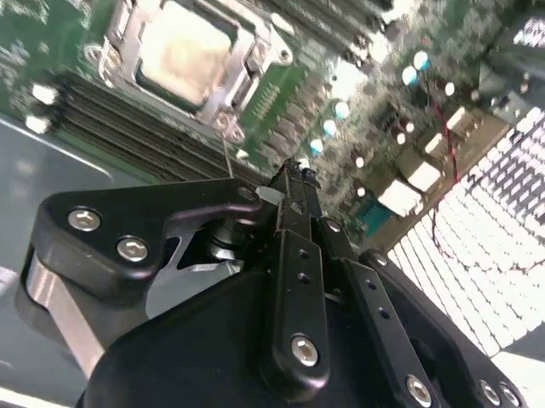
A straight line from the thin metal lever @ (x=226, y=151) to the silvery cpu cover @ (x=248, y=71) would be 53 mm long.
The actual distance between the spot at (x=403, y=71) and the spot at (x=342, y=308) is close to 158 mm.
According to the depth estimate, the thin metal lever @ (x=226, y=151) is 221 mm from the camera.
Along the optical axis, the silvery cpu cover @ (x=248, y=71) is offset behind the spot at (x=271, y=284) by 111 mm.
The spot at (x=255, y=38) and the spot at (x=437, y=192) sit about 136 mm from each other.
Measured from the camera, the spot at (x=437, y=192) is 199 mm away.
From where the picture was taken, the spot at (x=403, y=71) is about 193 mm away.
